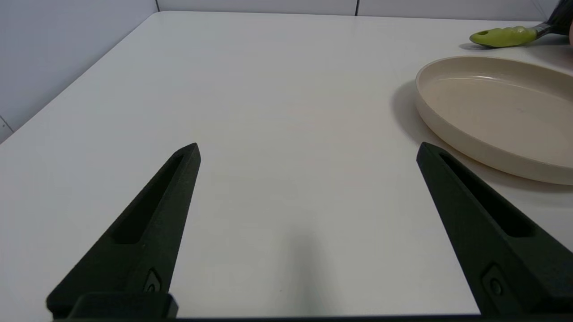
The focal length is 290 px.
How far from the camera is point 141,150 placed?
0.272 m

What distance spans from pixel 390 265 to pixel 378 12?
0.563 metres

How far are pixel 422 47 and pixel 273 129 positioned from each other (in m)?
0.335

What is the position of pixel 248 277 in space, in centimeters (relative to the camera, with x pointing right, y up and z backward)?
(-2.7, -7.2, -18.4)

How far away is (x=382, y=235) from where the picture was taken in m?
0.209

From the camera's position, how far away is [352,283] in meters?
0.182

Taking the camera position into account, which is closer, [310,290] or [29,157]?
[310,290]

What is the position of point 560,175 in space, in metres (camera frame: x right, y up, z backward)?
(0.211, -0.008, -0.224)

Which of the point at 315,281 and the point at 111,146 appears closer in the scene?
the point at 315,281

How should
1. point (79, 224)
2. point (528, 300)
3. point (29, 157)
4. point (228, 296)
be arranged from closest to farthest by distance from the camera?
point (528, 300)
point (228, 296)
point (79, 224)
point (29, 157)

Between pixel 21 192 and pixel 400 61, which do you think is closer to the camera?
pixel 21 192

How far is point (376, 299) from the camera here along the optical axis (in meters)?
0.175

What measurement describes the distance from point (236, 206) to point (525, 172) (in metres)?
0.237

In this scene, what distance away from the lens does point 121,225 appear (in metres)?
0.079

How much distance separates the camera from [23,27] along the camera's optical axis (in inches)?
12.19

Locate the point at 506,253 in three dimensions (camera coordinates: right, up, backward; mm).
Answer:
(54, -22, -72)

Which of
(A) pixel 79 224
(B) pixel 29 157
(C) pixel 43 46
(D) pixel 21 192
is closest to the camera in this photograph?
(A) pixel 79 224

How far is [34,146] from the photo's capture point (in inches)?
10.79

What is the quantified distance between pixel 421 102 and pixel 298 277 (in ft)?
0.716

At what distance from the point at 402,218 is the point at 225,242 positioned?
5.24 inches

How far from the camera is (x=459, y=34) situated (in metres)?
0.528

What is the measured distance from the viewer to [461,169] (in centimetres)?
10.1

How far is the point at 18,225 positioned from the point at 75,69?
26.3cm
